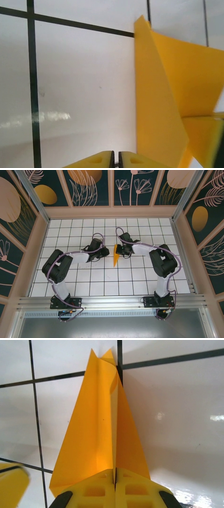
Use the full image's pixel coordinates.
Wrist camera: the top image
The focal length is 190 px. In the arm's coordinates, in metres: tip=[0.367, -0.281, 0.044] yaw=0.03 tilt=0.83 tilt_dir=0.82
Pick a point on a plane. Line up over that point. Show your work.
Plane: at (167, 95)
Where the gripper would land: (83, 148)
Gap right in the image ≈ 0.045 m
Gap up in the image ≈ 0.034 m
Image right, in the arm's axes = (cos(yaw), sin(yaw)) = (cos(0.03), sin(0.03)) = (1.000, 0.030)
Image up, in the arm's axes = (-sin(yaw), cos(yaw)) = (-0.030, 1.000)
Move = gap right × image right + gap up × image up = 0.045 × (1.000, 0.030) + 0.034 × (-0.030, 1.000) = (0.044, 0.035) m
Goal = tip + move = (0.367, -0.281) + (0.044, 0.035) = (0.411, -0.246) m
Distance to move = √(0.044² + 0.035²) = 0.056 m
Lined up before moving (within 0.02 m)? 0.056 ≥ 0.02, so no
